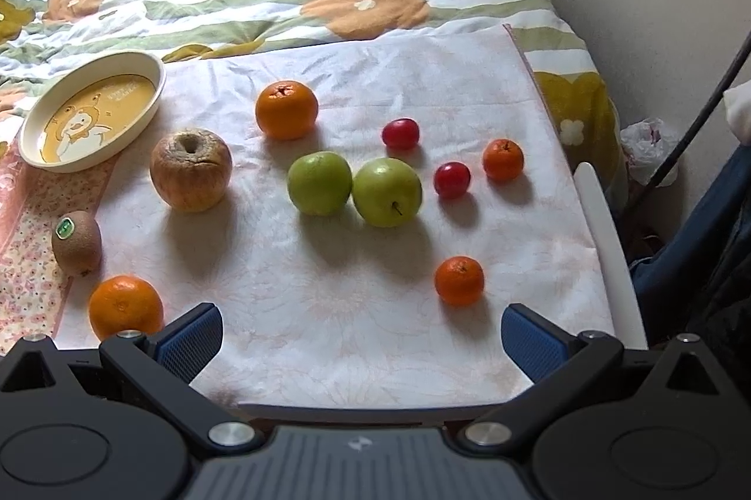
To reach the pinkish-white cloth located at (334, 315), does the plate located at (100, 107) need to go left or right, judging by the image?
right
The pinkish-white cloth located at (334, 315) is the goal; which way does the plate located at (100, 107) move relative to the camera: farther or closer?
closer
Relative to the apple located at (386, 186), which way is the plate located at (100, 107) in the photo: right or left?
left
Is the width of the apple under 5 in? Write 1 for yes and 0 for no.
1
